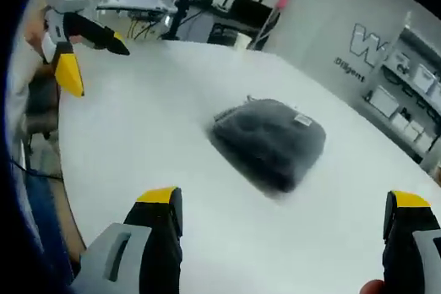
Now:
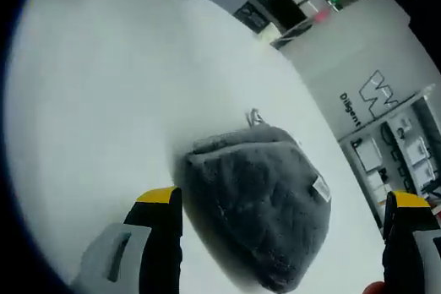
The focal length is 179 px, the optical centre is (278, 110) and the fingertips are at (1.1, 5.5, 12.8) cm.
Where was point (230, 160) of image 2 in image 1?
[234, 117]
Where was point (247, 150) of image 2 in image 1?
[242, 110]
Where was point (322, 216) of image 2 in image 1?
[310, 134]
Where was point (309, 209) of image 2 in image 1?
[295, 131]
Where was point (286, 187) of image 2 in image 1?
[273, 122]
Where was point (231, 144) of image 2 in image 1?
[233, 110]
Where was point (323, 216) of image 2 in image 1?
[309, 136]
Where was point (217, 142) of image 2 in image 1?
[225, 112]
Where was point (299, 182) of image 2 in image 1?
[283, 119]
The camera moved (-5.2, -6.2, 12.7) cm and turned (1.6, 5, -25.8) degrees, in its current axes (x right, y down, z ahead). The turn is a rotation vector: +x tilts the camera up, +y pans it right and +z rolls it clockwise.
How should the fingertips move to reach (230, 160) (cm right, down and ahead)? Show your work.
In image 1: (234, 117)
Lens distortion: small
Without the rotation = (234, 117) rotated by (-1.6, -5, 25.8) degrees = (218, 98)
Shift in y = 98 - 160 = -62 px
Pixels from centre = 98 - 110 = -12 px
Depth = (focal length × move down - pixels from centre × move ahead) / shift = (179 × (-6.2) - (-12) × 12.7) / (-62) = (-1109.8 - (-152.4)) / (-62) = -957.4 / (-62) = 15.4 cm
Right of the camera ≈ -4.4 cm
Down from the camera ≈ 4.5 cm
From the fingertips = (right, down, depth) - fingertips = (-4.4, 4.5, 15.4) - (1.1, 5.5, 12.8) = (-5.5, -1.0, 2.6) cm
Between the fingers? no
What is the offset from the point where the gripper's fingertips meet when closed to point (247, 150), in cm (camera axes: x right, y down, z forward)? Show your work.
In image 1: (242, 110)
Lens distortion: small
Without the rotation = (242, 110) rotated by (-1.6, -5, 25.8) degrees = (229, 95)
Shift in y = 95 - 150 = -55 px
Pixels from centre = 95 - 110 = -15 px
Depth = (focal length × move down - pixels from centre × move ahead) / shift = (179 × (-6.2) - (-15) × 12.7) / (-55) = (-1109.8 - (-190.5)) / (-55) = -919.3 / (-55) = 16.7 cm
Right of the camera = (x - centre x) × depth / focal length = (247 - 278) × 16.7 / 179 = -2.9 cm
Down from the camera = (y - centre y) × depth / focal length = (150 - 110) × 16.7 / 179 = 3.7 cm
From the fingertips = (right, down, depth) - fingertips = (-2.9, 3.7, 16.7) - (1.1, 5.5, 12.8) = (-4.0, -1.8, 3.9) cm
Between the fingers? no
